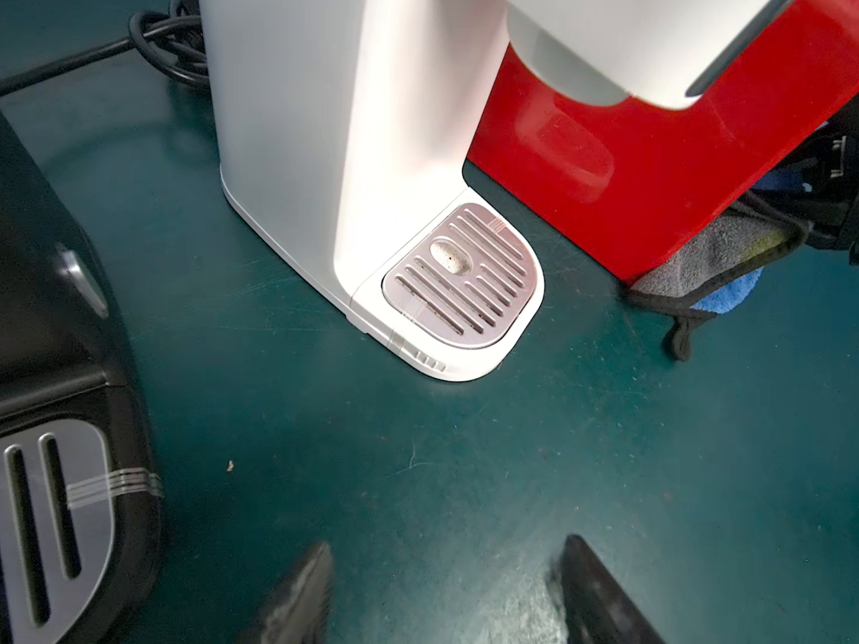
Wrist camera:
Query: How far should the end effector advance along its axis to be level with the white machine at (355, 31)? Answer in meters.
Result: Approx. 0.078 m.
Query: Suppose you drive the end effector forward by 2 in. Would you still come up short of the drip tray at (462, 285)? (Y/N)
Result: Y.
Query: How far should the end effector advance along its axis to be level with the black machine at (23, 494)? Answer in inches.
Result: Approx. 1.1 in.
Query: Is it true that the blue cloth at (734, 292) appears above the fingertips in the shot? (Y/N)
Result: Y.
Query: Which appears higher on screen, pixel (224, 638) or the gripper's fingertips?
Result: The gripper's fingertips.
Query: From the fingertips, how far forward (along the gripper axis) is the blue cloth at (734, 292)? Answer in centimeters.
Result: Approx. 19.4 cm.
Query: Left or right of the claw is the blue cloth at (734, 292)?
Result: Right.
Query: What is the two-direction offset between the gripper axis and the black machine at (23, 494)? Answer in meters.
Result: Left by 0.141 m / down by 0.026 m.
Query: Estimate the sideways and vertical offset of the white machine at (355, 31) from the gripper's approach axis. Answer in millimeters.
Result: Left by 27 mm / up by 101 mm.
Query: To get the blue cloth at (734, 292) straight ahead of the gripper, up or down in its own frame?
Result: Down.
